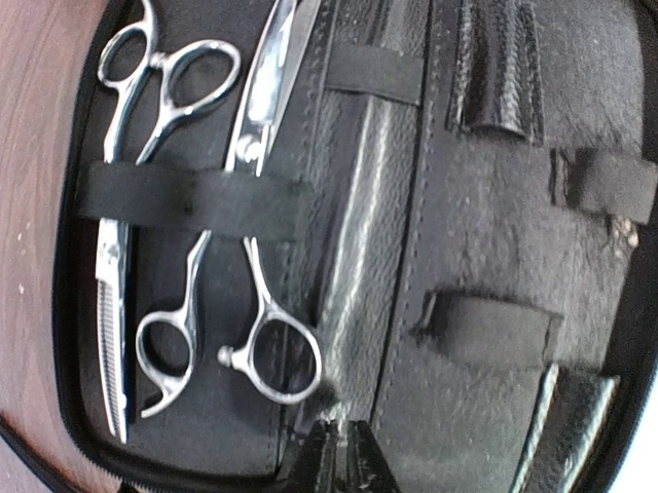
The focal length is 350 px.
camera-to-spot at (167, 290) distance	10.1 cm.
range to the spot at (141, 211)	9.2 cm.
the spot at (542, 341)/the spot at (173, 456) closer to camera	The spot at (542, 341).
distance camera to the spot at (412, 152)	10.1 cm.
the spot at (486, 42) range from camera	8.9 cm.
